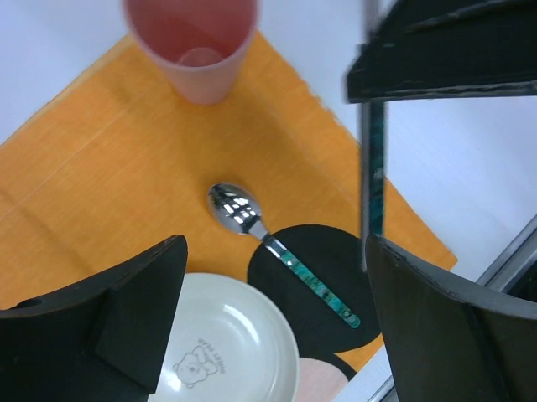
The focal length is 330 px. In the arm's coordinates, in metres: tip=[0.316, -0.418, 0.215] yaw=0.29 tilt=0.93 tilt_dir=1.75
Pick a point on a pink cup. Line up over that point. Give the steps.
Pink cup: pixel (196, 39)
Going straight down, the gripper lands at: (249, 230)
Gap right in the image ~ -0.053 m
Gap up in the image ~ 0.186 m
Image right, in the arm's axes = (cos(yaw), sin(yaw)) = (cos(0.29), sin(0.29)) = (0.958, 0.286)
Image up, in the arm's axes = (-sin(yaw), cos(yaw)) = (-0.286, 0.958)
Move = gap right * image right + gap up * image up = -0.053 * (0.958, 0.286) + 0.186 * (-0.286, 0.958) = (-0.104, 0.163) m
Target = tip + move = (0.316, -0.418) + (-0.104, 0.163) = (0.212, -0.255) m
Length of the move = sqrt((-0.104)**2 + 0.163**2) = 0.193 m
Lined up already (within 0.02 m)? 0.193 >= 0.02, so no
